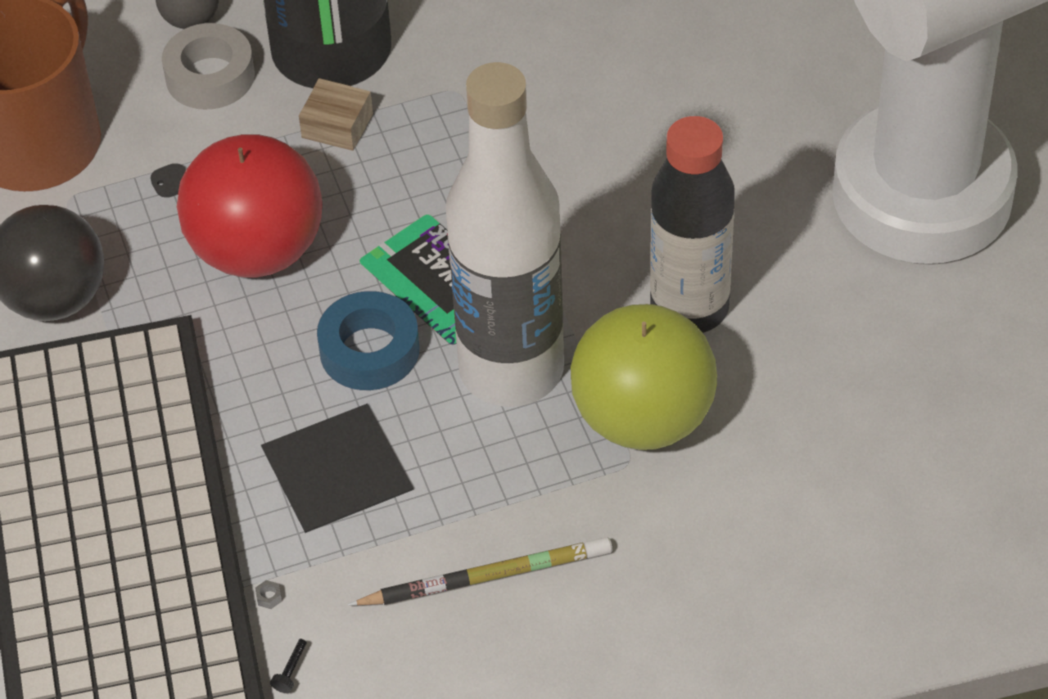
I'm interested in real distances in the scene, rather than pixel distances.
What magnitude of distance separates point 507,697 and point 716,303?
270 millimetres

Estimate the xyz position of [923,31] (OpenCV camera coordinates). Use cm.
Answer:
(20.9, -16.6, 141.3)

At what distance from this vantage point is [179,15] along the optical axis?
1.678 metres

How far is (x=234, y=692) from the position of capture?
4.562 ft

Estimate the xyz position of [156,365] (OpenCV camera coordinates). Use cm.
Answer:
(-20.6, 0.9, 151.8)

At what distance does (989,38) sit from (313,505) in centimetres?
44.6

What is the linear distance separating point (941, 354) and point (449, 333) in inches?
11.01

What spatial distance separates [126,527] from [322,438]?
0.122 m

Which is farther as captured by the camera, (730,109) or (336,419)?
(730,109)

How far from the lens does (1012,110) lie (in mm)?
1641

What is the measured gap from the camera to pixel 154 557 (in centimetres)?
143.9

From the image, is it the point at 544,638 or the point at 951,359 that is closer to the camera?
the point at 544,638

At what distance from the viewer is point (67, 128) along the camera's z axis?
1.598 meters

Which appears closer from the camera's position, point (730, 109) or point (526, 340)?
point (526, 340)

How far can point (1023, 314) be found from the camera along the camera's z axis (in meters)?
1.544

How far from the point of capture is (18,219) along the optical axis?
1.525 m

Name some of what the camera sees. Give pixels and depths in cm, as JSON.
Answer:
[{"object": "pen", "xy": [487, 572], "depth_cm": 143.8}]

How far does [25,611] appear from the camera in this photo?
1421 mm
